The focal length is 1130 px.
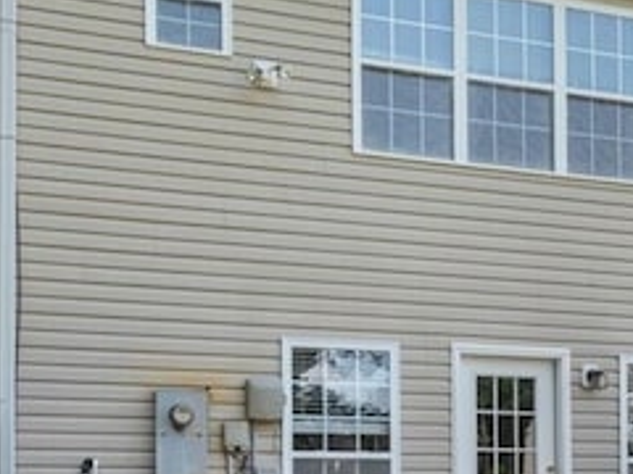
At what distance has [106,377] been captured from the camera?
24.3 ft

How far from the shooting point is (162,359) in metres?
7.55

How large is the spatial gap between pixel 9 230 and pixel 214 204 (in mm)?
1361

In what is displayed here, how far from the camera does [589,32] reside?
29.2ft

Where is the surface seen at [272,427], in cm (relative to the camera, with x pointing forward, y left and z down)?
(764, 29, 130)

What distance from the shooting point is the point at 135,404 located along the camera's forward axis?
744cm

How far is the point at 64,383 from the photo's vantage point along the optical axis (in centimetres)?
732

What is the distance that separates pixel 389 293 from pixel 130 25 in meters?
2.56

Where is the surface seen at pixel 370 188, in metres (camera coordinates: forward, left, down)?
(8.16, -0.39, -0.35)

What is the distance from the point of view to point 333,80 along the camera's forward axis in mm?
8166

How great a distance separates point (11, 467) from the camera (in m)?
7.12

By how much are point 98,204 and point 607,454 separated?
417 centimetres

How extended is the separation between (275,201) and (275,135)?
0.47 m

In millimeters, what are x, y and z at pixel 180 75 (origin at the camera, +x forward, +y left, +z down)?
(7852, 917, -1099)

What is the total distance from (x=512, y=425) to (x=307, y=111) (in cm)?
277

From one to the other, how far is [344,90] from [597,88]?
2.12 m

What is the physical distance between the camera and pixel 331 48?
818 centimetres

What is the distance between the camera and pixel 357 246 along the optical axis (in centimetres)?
806
